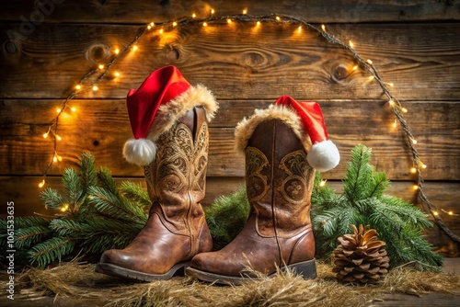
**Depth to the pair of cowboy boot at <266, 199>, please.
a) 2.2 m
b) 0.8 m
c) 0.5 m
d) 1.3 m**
d) 1.3 m

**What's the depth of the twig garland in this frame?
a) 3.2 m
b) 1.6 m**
b) 1.6 m

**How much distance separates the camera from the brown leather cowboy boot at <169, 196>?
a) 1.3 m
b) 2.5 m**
a) 1.3 m

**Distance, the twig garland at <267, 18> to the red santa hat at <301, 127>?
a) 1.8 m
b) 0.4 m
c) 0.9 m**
b) 0.4 m

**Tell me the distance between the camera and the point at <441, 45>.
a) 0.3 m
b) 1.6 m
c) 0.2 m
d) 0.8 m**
b) 1.6 m

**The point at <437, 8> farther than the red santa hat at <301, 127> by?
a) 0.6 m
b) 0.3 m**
b) 0.3 m

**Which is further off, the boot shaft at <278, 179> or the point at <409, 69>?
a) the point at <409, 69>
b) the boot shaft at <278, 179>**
a) the point at <409, 69>

